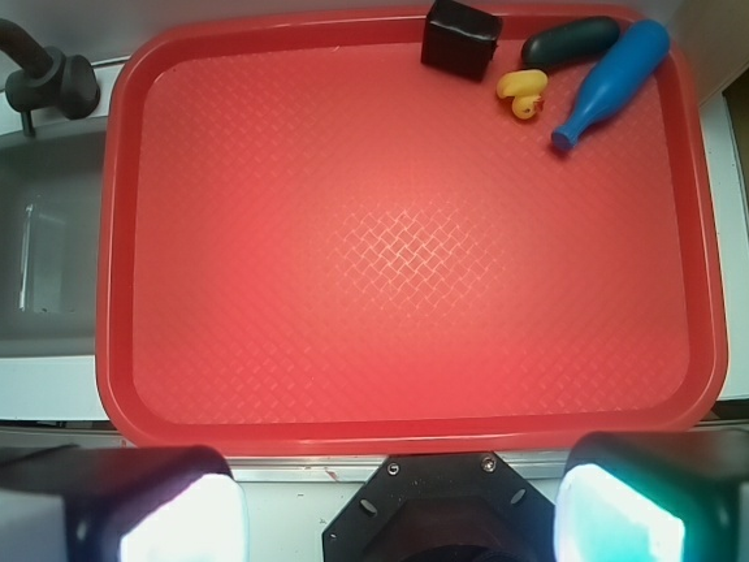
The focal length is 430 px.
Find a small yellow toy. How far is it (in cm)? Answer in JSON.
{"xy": [522, 91], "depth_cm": 28.4}
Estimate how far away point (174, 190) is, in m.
0.305
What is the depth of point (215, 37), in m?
0.312
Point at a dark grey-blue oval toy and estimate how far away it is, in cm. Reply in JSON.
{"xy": [571, 39], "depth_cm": 28.3}
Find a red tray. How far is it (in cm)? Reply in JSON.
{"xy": [124, 195], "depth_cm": 29.8}
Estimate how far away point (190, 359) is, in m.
0.293
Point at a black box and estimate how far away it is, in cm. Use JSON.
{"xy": [459, 34], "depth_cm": 27.3}
